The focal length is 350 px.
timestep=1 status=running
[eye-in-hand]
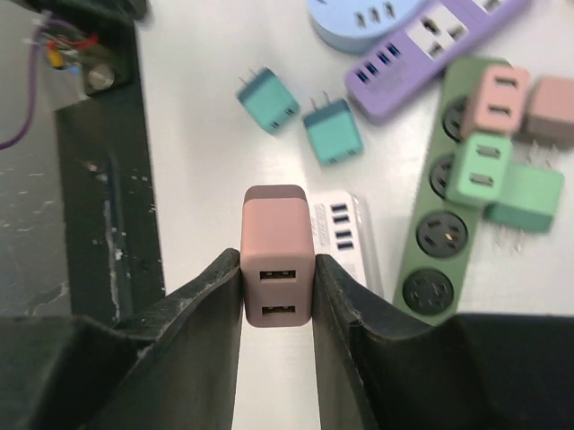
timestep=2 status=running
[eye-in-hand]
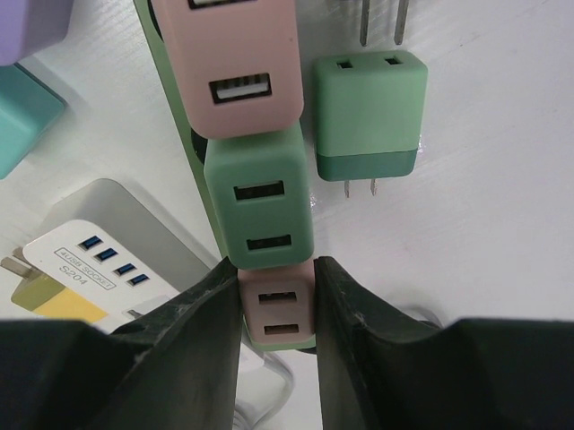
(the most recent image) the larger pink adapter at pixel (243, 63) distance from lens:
7 centimeters
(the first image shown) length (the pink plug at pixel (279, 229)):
6 centimeters
